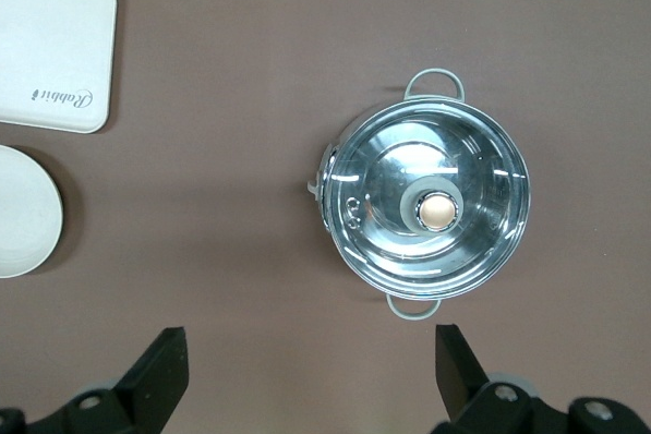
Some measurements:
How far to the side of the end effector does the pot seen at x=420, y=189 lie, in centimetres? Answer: Right: 10cm
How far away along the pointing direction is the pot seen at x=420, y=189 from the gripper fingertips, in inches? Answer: 12in
